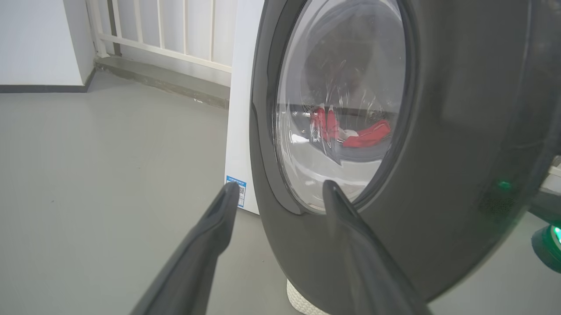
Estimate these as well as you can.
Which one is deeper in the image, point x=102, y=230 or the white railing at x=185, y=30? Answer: the white railing at x=185, y=30
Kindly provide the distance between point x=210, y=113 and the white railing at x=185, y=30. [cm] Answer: 50.5 cm
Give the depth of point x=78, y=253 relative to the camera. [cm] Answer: 50.4 cm
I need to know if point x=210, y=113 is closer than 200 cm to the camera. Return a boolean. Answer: true
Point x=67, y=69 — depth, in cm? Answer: 124.1 cm
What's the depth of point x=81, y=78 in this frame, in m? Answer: 1.303 m
